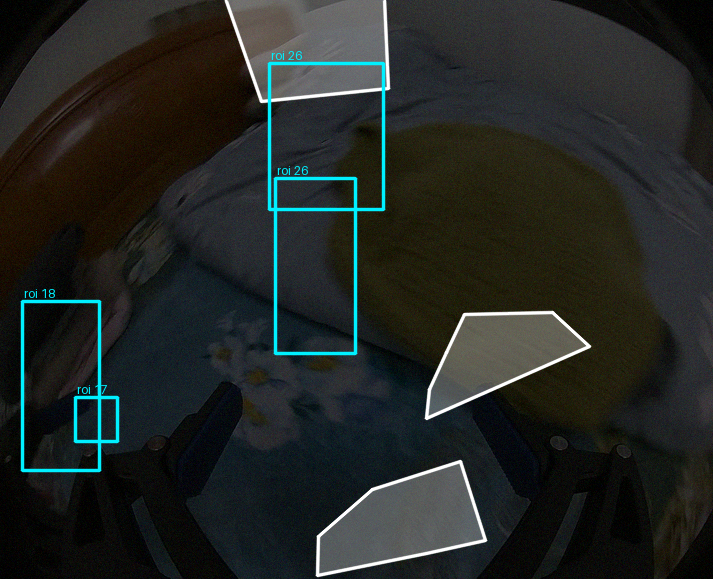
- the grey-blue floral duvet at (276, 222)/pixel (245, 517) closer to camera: Pixel (245, 517)
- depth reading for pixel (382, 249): 247 millimeters
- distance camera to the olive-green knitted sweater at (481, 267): 193 millimeters
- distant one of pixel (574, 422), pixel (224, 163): Pixel (224, 163)
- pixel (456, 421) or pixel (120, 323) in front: Pixel (456, 421)
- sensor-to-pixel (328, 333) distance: 288 millimeters
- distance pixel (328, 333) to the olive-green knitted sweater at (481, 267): 167 millimeters
